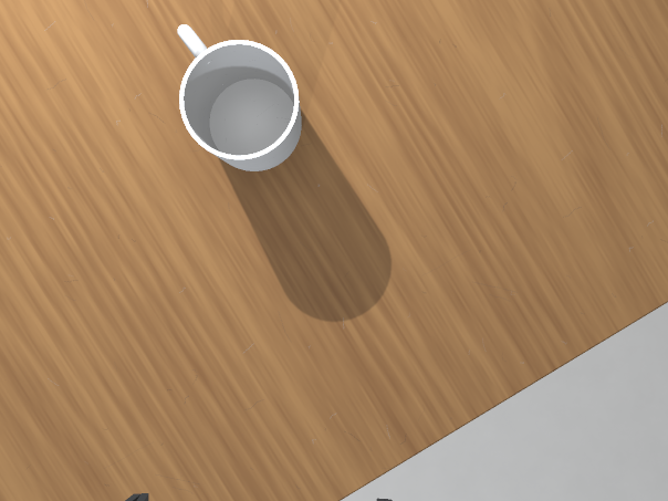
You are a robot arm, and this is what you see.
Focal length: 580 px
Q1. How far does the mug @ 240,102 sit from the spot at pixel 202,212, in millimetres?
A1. About 96 millimetres

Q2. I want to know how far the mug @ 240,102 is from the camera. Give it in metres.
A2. About 0.467 metres

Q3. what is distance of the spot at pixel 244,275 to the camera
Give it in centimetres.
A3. About 47.9 centimetres

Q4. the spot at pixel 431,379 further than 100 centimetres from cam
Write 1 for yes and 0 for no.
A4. 0

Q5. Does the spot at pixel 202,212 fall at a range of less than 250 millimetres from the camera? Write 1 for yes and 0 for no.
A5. 0

